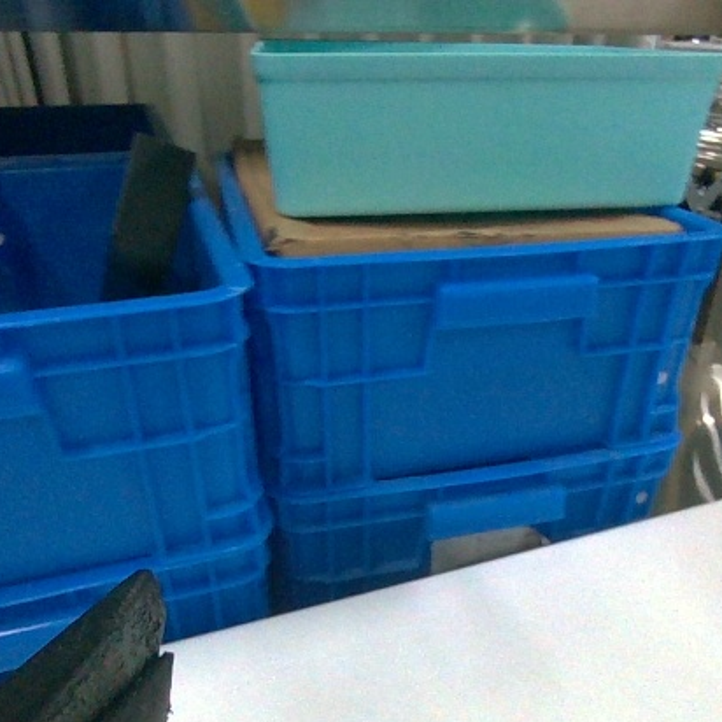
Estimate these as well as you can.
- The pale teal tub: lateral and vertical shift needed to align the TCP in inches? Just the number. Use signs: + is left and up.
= [0.7, 0.5]
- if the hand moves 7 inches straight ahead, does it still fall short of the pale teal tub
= yes
